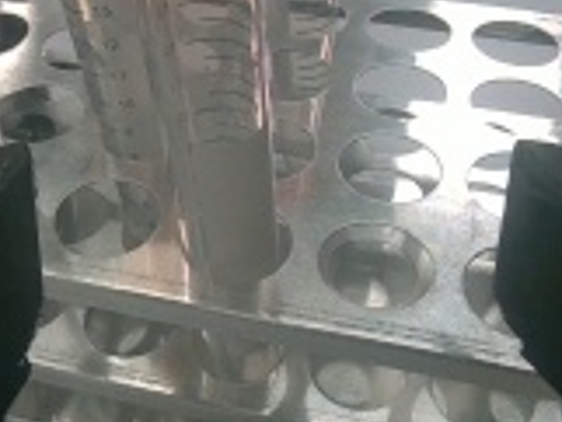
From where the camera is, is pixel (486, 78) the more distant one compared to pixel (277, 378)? Yes
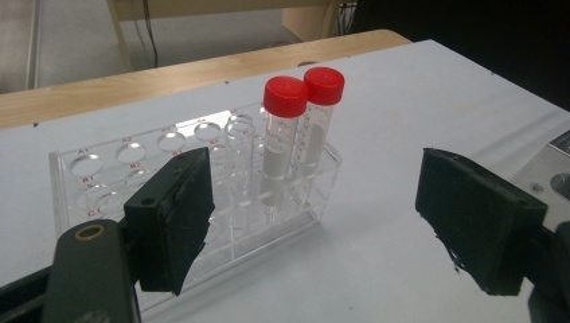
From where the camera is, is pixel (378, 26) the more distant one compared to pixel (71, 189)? Yes
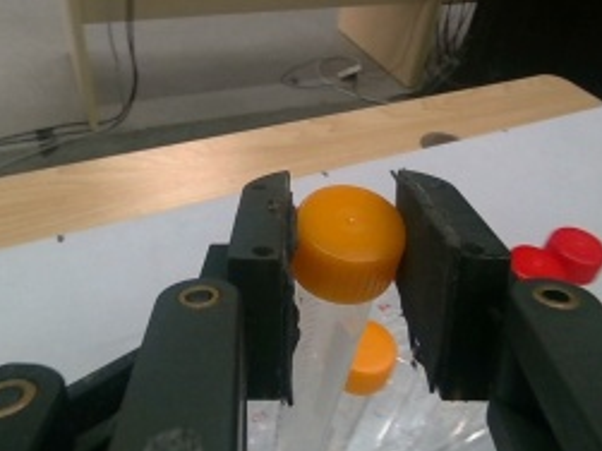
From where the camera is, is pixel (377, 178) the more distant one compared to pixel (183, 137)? No
